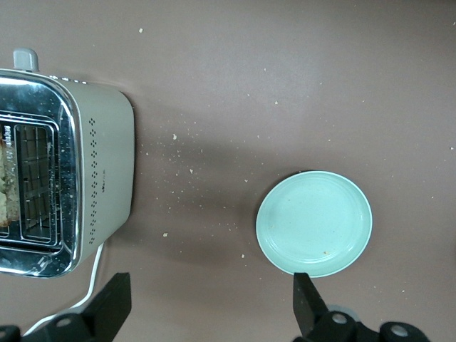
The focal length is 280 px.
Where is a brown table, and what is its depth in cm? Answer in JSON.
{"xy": [285, 85], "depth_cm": 45.0}
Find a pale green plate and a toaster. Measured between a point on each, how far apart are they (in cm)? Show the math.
Pale green plate: pixel (314, 222), depth ≈ 49.5 cm
Toaster: pixel (64, 171), depth ≈ 30.8 cm
Offset in the image plane ≈ 34.9 cm
Depth offset = 49.5 - 30.8 = 18.7 cm
Distance = sqrt(offset in the image plane^2 + depth offset^2) = sqrt(34.9^2 + 18.7^2) = 39.6 cm
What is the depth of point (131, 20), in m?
0.438
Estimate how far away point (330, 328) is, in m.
0.099
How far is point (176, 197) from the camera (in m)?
0.502
